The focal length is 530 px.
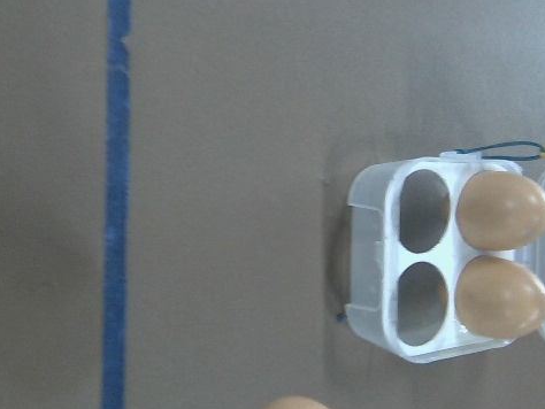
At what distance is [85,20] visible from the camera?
0.724 feet

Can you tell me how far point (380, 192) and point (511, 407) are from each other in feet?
0.658

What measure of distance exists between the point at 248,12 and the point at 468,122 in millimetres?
162

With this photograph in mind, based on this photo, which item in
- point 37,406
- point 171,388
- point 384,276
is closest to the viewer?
point 37,406

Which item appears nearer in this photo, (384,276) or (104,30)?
(104,30)

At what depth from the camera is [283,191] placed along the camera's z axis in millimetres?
271

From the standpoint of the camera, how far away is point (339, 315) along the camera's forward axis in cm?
29.0

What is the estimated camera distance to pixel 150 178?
23.6cm

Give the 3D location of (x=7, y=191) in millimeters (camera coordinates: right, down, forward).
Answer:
(-104, -5, 207)

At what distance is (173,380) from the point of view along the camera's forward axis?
243 mm

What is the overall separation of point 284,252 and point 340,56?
0.109 metres

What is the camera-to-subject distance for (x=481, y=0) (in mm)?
341

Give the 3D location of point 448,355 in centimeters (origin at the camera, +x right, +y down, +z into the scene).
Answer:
(9.0, 7.7, 27.7)

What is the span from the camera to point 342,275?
292 millimetres

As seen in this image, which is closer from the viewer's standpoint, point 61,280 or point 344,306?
point 61,280

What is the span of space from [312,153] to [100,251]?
0.387 ft

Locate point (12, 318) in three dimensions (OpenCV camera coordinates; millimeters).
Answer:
(-102, 45, 207)

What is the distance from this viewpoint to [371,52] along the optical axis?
0.298 meters

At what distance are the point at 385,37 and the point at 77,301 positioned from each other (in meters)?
0.214

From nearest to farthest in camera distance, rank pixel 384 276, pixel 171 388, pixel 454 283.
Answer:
pixel 171 388
pixel 384 276
pixel 454 283

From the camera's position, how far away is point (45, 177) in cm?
21.4

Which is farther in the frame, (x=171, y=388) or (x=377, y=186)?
(x=377, y=186)

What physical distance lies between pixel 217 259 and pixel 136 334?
5.0 centimetres
